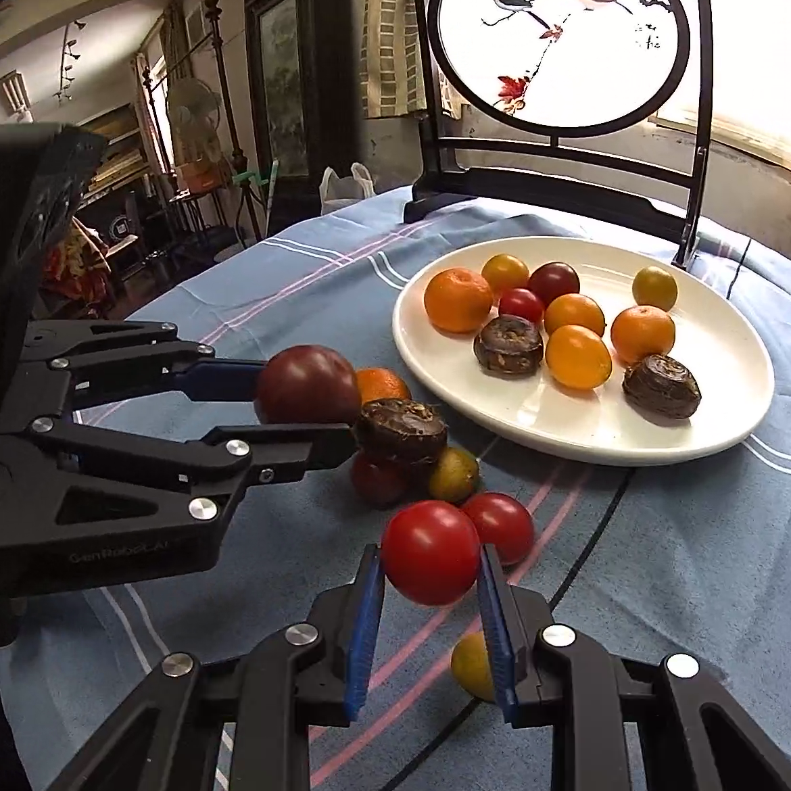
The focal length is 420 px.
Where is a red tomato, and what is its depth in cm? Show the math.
Pixel: (430, 547)
Opposite edges: (430, 500), (430, 605)
Size in the image = 605 - 500 = 105 px
Real size: about 2.9 cm
Distance = focal length * real size / size in the image = 420 * 2.9 / 105 = 11.6 cm
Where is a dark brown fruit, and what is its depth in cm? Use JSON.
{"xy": [659, 383], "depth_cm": 19.6}
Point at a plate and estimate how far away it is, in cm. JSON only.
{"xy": [584, 426], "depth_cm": 21.1}
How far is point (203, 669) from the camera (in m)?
0.07
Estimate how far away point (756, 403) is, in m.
0.18
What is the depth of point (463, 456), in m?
0.19
